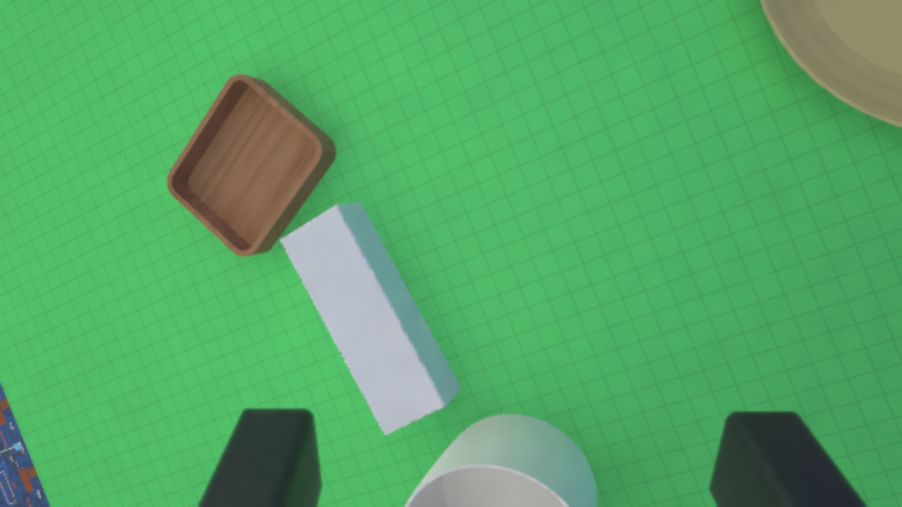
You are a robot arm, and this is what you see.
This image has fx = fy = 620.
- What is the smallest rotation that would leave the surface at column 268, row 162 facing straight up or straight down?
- Approx. 0 degrees.
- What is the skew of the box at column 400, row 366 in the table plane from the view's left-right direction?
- Approx. 60 degrees.
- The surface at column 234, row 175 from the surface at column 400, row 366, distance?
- Approx. 13 cm.
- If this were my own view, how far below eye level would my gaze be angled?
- Approx. 73 degrees.
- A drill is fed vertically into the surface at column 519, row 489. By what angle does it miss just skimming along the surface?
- Approx. 90 degrees.
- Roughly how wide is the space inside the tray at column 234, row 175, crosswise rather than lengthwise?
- Approx. 6 cm.
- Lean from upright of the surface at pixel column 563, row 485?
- Approx. 1 degree.
